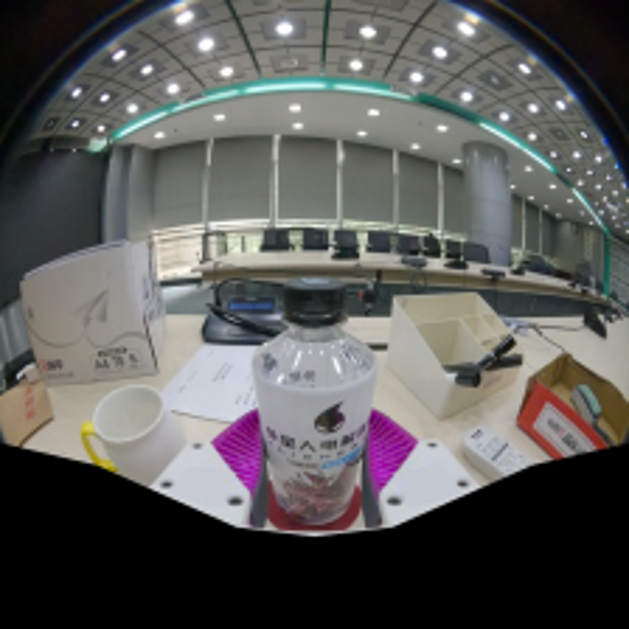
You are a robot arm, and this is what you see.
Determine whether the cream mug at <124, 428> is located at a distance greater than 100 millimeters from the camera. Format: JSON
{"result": true}
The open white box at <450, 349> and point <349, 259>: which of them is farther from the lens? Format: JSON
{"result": "point <349, 259>"}
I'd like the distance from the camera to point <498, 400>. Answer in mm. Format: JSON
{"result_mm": 284}
